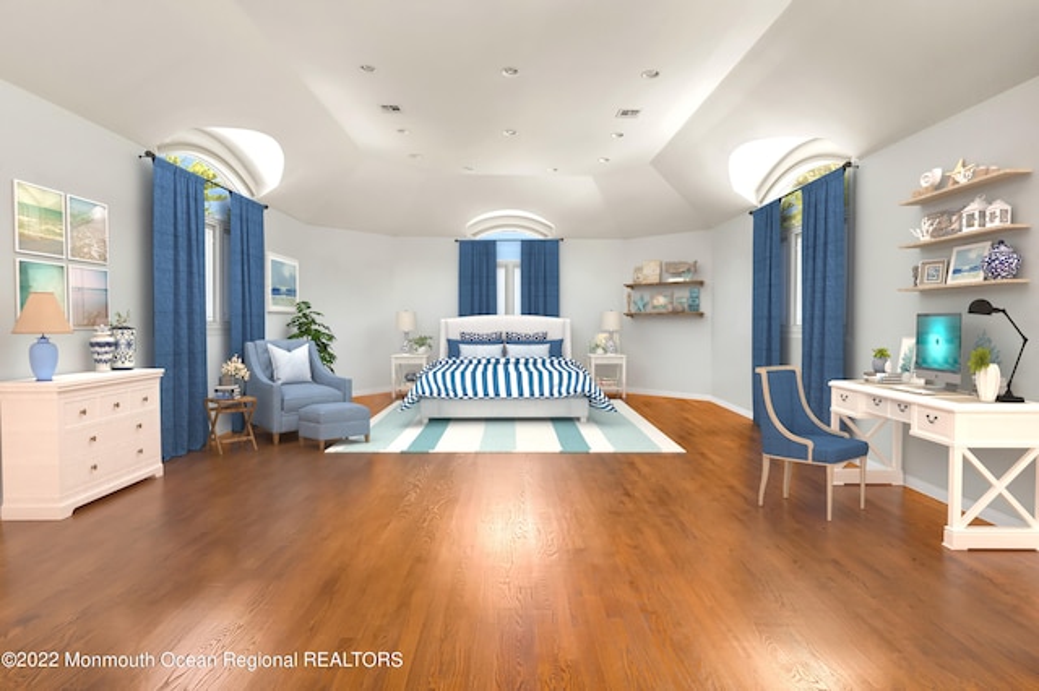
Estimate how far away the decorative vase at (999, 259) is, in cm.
313.1
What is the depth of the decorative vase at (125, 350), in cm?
403.9
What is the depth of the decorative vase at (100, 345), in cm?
389.8
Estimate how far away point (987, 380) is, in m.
2.912
